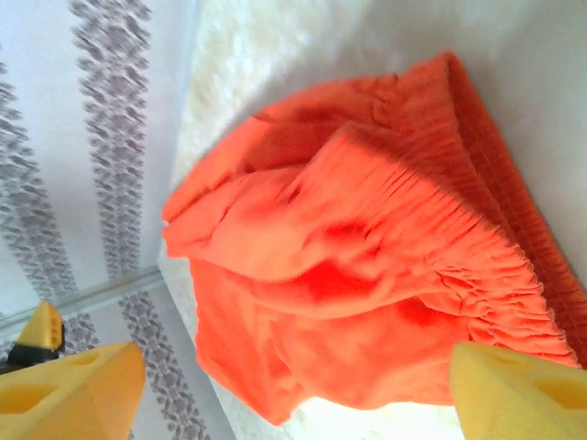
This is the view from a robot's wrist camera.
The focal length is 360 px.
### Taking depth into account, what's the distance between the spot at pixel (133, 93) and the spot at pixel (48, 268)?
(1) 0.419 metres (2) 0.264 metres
1

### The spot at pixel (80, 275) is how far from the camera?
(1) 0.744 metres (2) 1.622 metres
1

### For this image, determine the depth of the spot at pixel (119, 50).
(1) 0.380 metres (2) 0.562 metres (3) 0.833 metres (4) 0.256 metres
1

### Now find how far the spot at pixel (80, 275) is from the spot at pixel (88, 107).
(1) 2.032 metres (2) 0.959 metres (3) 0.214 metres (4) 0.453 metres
4

